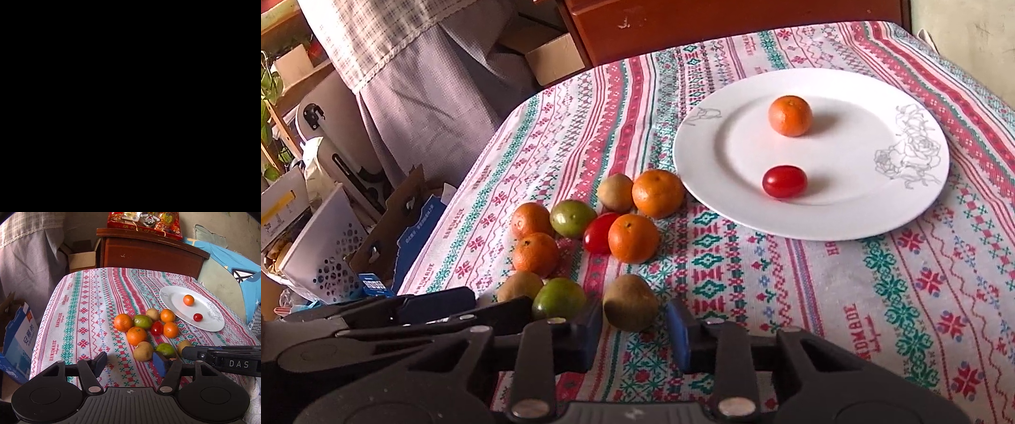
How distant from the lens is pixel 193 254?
1.359 ft

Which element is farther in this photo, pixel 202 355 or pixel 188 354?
pixel 188 354

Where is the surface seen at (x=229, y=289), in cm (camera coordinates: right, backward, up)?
(39.7, -35.4, 14.3)

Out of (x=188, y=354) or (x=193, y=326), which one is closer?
(x=188, y=354)

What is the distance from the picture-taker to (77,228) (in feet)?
1.741

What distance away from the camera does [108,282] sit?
0.347 metres

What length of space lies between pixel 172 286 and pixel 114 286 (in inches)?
7.13

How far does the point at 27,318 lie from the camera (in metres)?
0.336

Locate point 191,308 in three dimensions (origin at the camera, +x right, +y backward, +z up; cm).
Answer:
(16.4, -29.9, 4.3)

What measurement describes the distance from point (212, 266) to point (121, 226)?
18.75 inches

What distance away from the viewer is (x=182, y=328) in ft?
0.792

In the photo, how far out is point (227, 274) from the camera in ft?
1.151

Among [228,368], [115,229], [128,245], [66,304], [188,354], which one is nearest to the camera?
[228,368]

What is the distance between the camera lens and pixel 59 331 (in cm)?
18.6

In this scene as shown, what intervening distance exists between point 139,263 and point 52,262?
0.349m

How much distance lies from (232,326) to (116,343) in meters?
0.346

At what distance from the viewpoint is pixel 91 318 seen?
0.226 meters

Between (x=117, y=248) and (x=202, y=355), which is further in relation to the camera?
(x=117, y=248)

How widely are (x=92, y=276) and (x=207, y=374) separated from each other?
0.386m

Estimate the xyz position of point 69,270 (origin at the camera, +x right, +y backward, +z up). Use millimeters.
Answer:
(-291, -481, 256)

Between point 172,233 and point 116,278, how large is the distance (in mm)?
446

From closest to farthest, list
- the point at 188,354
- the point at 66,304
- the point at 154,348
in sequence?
the point at 188,354, the point at 154,348, the point at 66,304

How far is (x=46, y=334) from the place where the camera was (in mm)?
173
